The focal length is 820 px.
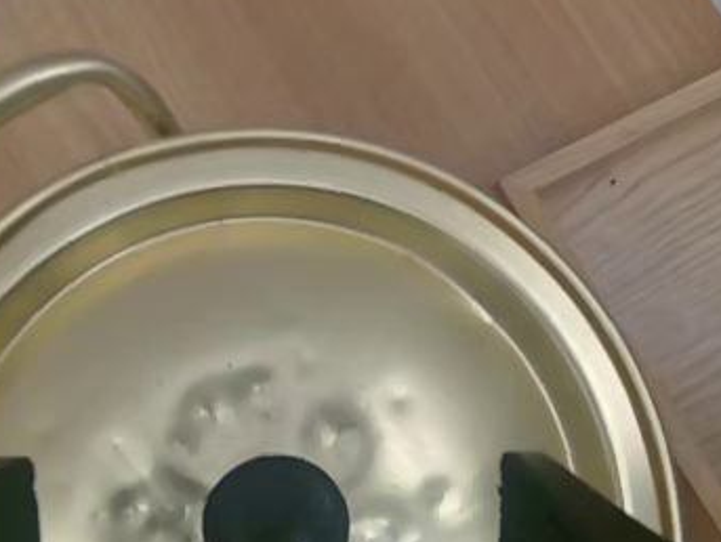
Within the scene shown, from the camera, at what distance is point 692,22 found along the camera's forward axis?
0.30 metres

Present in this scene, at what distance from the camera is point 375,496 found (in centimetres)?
16.4

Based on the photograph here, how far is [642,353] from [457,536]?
112 mm

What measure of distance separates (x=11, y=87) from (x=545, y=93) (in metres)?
0.18

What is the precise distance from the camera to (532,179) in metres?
0.25

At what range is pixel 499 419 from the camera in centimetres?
17.6

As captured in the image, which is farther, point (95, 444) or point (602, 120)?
point (602, 120)

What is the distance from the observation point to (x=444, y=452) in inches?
6.72

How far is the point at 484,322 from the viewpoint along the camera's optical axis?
0.606 feet

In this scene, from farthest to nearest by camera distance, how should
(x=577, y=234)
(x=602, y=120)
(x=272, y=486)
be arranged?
(x=602, y=120) > (x=577, y=234) > (x=272, y=486)

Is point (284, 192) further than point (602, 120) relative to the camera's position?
No

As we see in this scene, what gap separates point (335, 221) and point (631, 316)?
0.376ft

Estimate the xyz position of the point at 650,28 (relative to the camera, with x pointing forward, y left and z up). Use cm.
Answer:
(29.8, -10.5, 8.8)

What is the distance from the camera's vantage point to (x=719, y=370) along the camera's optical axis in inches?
9.91

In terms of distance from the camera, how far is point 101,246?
0.18 m

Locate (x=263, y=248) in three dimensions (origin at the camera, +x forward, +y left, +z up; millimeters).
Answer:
(185, 22, 5)

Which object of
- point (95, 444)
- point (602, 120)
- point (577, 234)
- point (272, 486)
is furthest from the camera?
point (602, 120)

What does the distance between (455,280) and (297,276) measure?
0.118ft

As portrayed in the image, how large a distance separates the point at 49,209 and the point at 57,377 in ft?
0.12

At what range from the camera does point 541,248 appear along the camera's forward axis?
18.5 cm

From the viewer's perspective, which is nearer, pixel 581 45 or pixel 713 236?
pixel 713 236

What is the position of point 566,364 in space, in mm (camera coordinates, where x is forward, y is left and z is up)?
(182, -46, -21)

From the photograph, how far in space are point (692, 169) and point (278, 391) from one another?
0.567 ft
